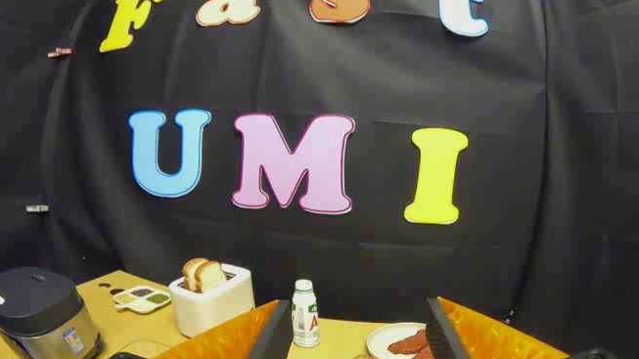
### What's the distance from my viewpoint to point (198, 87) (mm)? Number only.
944

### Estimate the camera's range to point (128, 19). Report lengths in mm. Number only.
957

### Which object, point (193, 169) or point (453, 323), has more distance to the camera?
point (193, 169)

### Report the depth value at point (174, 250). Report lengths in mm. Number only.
952

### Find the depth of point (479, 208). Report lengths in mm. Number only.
848

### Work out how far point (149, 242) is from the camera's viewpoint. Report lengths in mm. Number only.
955

